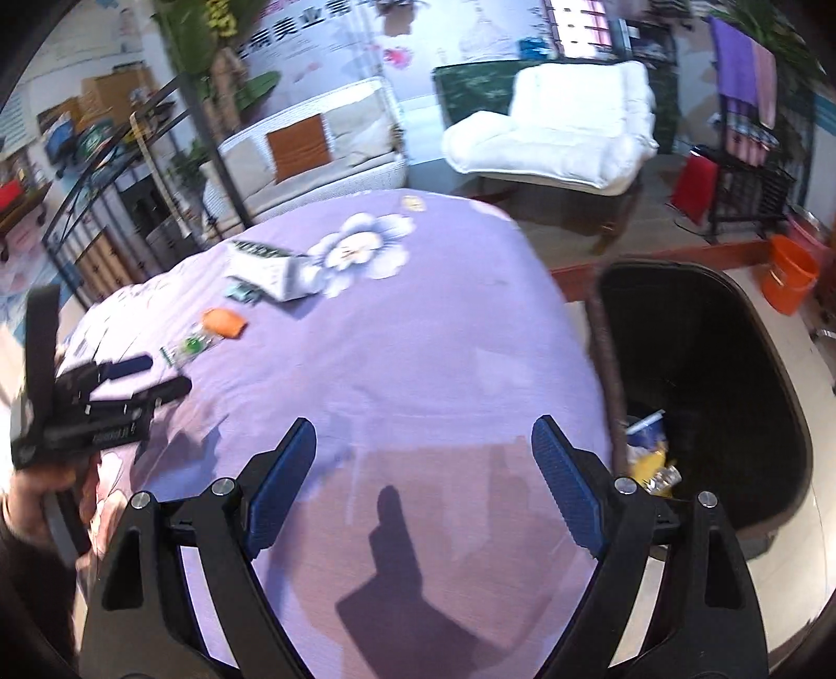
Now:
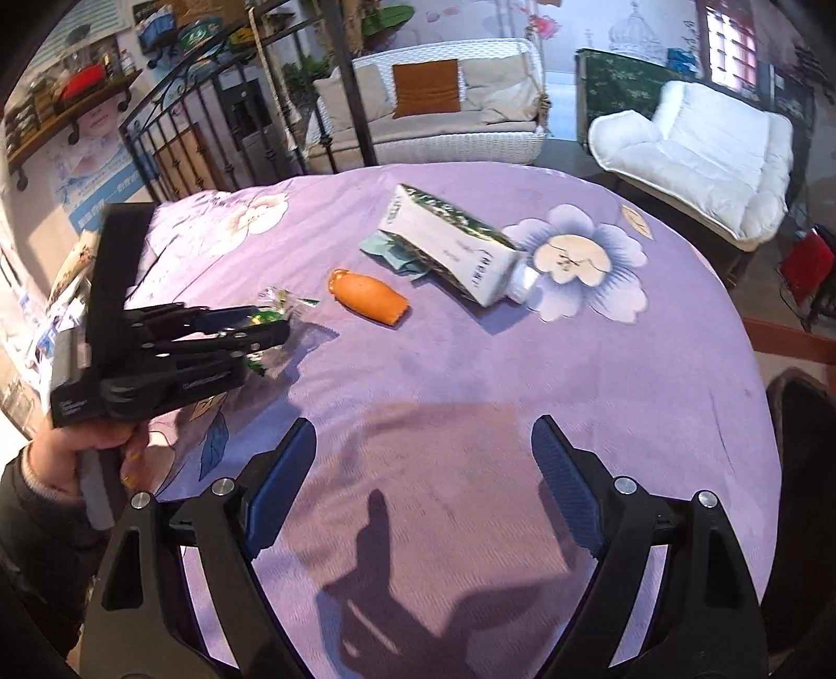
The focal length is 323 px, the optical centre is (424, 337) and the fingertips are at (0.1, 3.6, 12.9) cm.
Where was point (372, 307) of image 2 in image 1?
[222, 329]
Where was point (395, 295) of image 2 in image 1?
[238, 317]
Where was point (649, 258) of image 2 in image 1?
[418, 225]
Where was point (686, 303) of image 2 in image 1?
[449, 244]
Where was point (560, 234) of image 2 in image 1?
[347, 237]
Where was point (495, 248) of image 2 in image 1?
[279, 260]
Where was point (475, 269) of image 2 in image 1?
[271, 279]
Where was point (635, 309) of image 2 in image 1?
[398, 265]
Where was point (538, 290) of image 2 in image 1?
[328, 280]
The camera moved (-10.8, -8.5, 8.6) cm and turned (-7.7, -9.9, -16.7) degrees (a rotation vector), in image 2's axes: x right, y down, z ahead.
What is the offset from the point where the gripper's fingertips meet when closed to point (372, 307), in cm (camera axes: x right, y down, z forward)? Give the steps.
In image 1: (222, 329)
Lens distortion: too large to triangulate
Estimated depth ≈ 24.5 cm
Right of the camera = (x - centre x) × depth / focal length = (372 - 424) × 24.5 / 323 = -3.9 cm
Down from the camera = (y - centre y) × depth / focal length = (307 - 337) × 24.5 / 323 = -2.3 cm
From the fingertips = (right, down, depth) - fingertips = (-3.9, -2.3, 24.5) - (0.1, 3.6, 12.9) = (-4.0, -5.9, 11.6) cm
Between the fingers? no
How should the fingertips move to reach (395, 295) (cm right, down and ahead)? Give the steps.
In image 1: (238, 317)
Lens distortion: too large to triangulate
Estimated depth ≈ 24.8 cm
Right of the camera = (x - centre x) × depth / focal length = (395 - 424) × 24.8 / 323 = -2.2 cm
Down from the camera = (y - centre y) × depth / focal length = (295 - 337) × 24.8 / 323 = -3.2 cm
From the fingertips = (right, down, depth) - fingertips = (-2.2, -3.2, 24.8) - (0.1, 3.6, 12.9) = (-2.3, -6.8, 11.9) cm
Between the fingers? no
